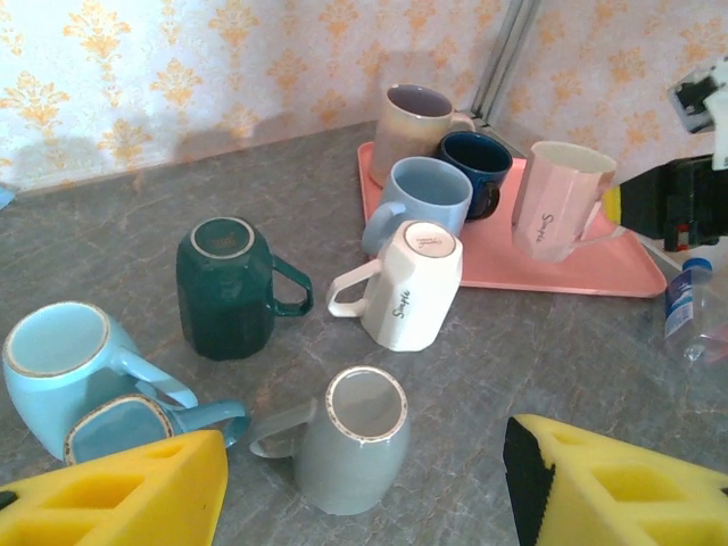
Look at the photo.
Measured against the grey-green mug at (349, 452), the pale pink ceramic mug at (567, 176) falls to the right in the image.
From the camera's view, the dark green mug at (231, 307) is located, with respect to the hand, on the left.
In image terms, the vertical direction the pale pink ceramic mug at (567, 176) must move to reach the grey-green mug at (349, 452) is down.
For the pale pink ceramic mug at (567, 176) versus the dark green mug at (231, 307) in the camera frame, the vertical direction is up.
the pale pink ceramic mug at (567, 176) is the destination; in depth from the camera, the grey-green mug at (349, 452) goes farther
